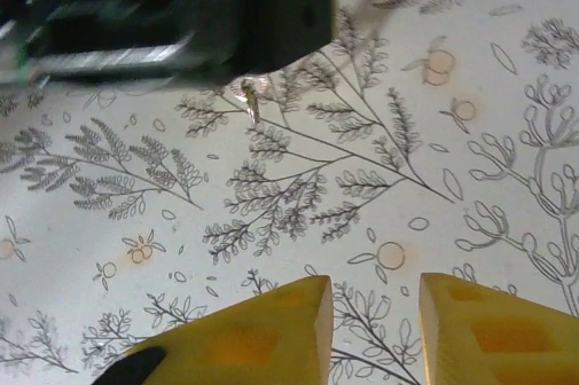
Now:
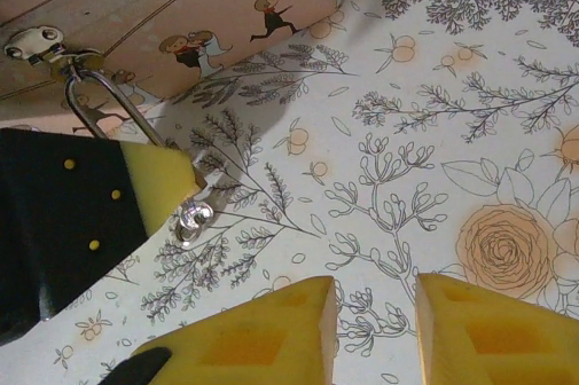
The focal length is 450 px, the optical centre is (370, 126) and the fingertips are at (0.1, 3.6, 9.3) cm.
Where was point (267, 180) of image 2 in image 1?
[389, 111]
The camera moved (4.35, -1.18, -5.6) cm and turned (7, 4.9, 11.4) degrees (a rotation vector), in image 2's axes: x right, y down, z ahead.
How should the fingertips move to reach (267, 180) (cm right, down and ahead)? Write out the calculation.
Match in image 1: (389, 111)
Lens distortion: small
With the camera's turn undone = (389, 111) rotated by (-7, -4.9, -11.4) degrees = (353, 166)
Disparity in x = 353 − 267 = 86 px
Pixels from centre = 353 − 370 = -17 px
Depth = (focal length × move right − pixels from centre × move ahead) / disparity = (450 × 4.35 − (-17) × (-5.6)) / 86 = (1957.5 − 95.2) / 86 = 1862.3 / 86 = 21.7 cm
Right of the camera = (x − centre x) × depth / focal length = (267 − 370) × 21.7 / 450 = -5.0 cm
Down from the camera = (y − centre y) × depth / focal length = (180 − 126) × 21.7 / 450 = 2.6 cm
From the fingertips = (right, down, depth) − fingertips = (-5.0, 2.6, 21.7) − (0.1, 3.6, 9.3) = (-5.1, -1.0, 12.4) cm
Between the fingers? no
